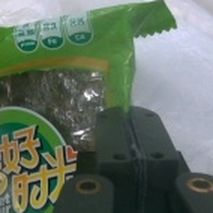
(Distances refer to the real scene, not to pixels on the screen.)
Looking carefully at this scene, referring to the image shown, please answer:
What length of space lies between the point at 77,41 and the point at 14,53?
2.5cm

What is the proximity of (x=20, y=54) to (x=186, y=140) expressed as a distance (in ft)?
0.32

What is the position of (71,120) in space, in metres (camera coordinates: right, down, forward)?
(-0.012, 0.005, 0.108)

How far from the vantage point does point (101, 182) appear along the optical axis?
70 millimetres

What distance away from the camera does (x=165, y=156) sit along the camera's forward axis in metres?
0.08

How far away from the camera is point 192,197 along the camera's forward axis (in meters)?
0.07

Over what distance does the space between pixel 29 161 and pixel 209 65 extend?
0.409ft

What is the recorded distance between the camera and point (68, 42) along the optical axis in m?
0.11

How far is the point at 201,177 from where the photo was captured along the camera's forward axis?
0.241 feet

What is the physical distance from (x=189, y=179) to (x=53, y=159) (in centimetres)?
5.1

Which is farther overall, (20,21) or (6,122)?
(20,21)

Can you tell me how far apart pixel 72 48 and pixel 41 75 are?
14mm

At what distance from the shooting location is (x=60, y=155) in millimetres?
108

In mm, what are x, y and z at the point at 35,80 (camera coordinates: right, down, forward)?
(-24, -9, 111)

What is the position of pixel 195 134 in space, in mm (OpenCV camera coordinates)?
(46, 15, 171)

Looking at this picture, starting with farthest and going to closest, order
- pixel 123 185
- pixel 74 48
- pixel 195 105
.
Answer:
1. pixel 195 105
2. pixel 74 48
3. pixel 123 185

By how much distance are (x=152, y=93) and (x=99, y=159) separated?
0.383 feet

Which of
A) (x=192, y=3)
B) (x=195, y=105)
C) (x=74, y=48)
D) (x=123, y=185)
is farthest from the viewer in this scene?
(x=192, y=3)

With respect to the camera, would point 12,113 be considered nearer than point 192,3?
Yes

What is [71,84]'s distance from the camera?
0.11 metres

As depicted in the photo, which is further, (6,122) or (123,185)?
(6,122)

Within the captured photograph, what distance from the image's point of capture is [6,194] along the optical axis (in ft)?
0.37

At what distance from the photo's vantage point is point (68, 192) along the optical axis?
67mm
